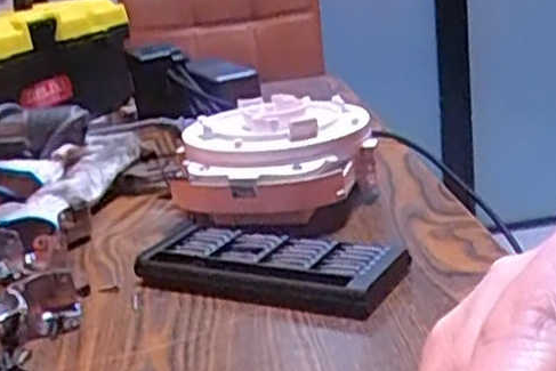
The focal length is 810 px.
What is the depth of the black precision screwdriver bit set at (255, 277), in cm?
49.0
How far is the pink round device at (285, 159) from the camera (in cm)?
59.6
